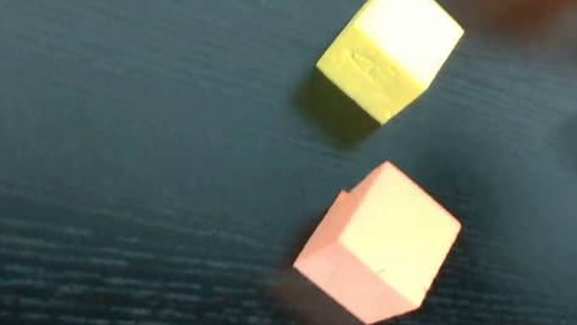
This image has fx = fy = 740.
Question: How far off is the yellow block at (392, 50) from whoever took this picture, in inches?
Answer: roughly 11 in

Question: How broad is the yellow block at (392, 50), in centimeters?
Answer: roughly 5 cm

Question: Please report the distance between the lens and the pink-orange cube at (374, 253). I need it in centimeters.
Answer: roughly 25 cm

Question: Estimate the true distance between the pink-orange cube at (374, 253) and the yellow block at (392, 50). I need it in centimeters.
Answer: roughly 8 cm

